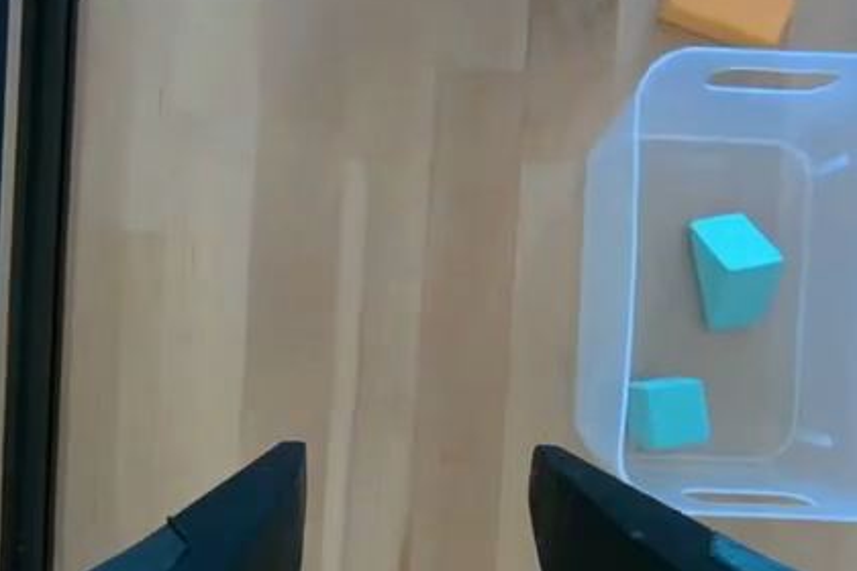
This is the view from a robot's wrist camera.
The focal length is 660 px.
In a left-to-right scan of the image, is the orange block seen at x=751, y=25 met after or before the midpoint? after
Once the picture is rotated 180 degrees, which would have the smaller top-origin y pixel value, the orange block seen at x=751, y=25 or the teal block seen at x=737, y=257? the teal block
